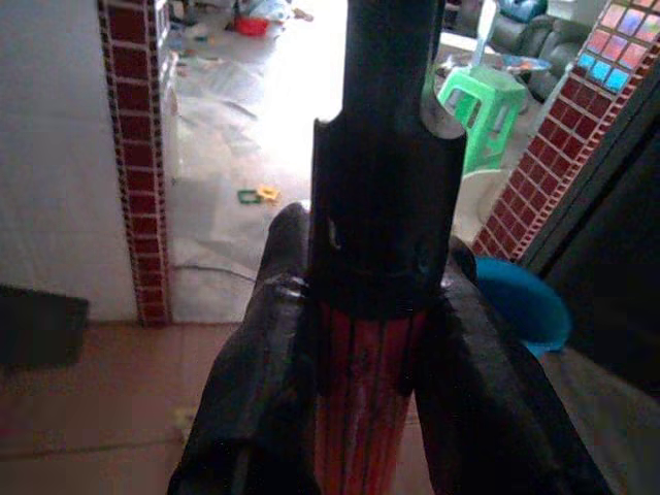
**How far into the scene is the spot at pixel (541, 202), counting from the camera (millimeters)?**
Roughly 1028 mm from the viewpoint.

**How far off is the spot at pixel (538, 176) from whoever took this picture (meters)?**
Close to 1.042 m.

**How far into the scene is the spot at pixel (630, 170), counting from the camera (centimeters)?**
Its depth is about 95.4 cm.

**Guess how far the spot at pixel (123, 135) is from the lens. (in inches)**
Estimated at 26.3 in.

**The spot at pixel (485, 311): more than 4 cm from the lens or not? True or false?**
True.

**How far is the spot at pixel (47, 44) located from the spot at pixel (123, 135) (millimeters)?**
I get 147 mm.

